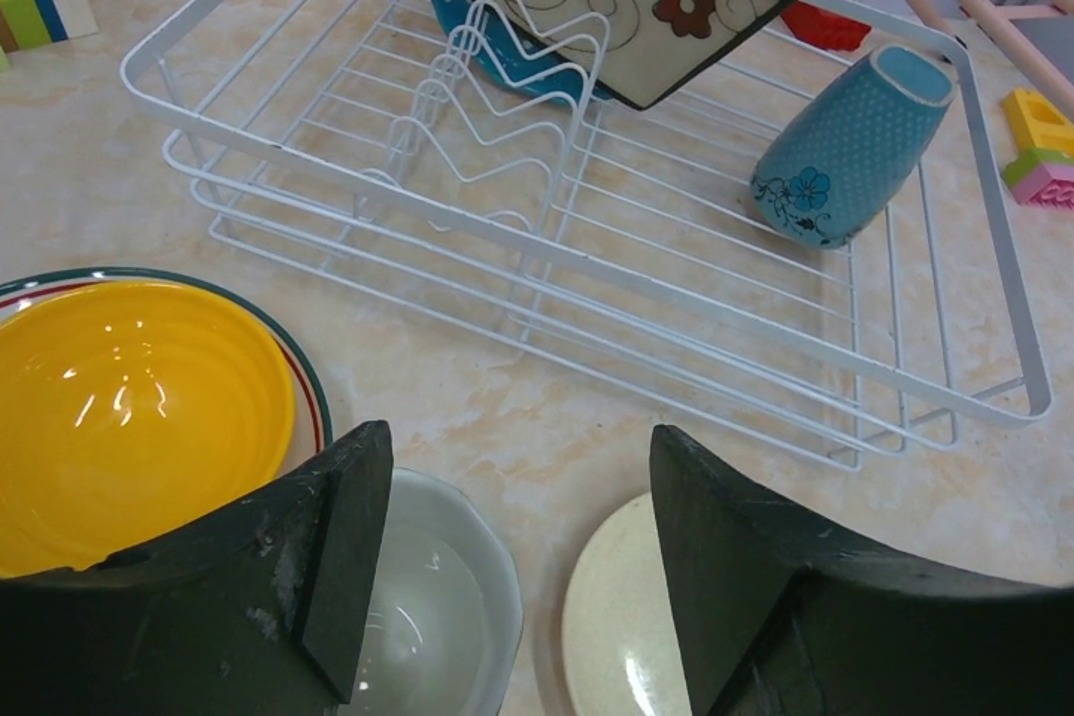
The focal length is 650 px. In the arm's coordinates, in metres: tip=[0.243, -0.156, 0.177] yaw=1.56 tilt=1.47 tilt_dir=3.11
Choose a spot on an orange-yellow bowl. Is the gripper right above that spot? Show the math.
Orange-yellow bowl: at (97, 425)
Going straight down, the gripper lands at: (440, 596)
Gap right in the picture ≈ -0.142 m
Gap up in the picture ≈ 0.051 m
Picture right, in the arm's axes = (cos(yaw), sin(yaw)) = (cos(1.56), sin(1.56)) = (0.011, 1.000)
Picture up, in the arm's axes = (-sin(yaw), cos(yaw)) = (-1.000, 0.011)
Move = gap right × picture right + gap up × picture up = -0.142 × (0.011, 1.000) + 0.051 × (-1.000, 0.011) = (-0.053, -0.141) m
New position = tip + move = (0.243, -0.156) + (-0.053, -0.141) = (0.190, -0.297) m
Distance to move = √((-0.053)² + (-0.141)²) = 0.151 m
Lined up (within 0.02 m)? 0.151 ≥ 0.02, so no
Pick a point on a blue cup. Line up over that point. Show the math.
Blue cup: at (850, 142)
Going straight down, the gripper lands at: (440, 596)
Gap right in the picture ≈ 0.209 m
Gap up in the picture ≈ 0.243 m
Picture right, in the arm's axes = (cos(yaw), sin(yaw)) = (cos(1.56), sin(1.56)) = (0.011, 1.000)
Picture up, in the arm's axes = (-sin(yaw), cos(yaw)) = (-1.000, 0.011)
Move = gap right × picture right + gap up × picture up = 0.209 × (0.011, 1.000) + 0.243 × (-1.000, 0.011) = (-0.241, 0.212) m
New position = tip + move = (0.243, -0.156) + (-0.241, 0.212) = (0.002, 0.056) m
Distance to move = √((-0.241)² + 0.212²) = 0.321 m
Lined up to begin with (within 0.02 m)? 0.321 ≥ 0.02, so no
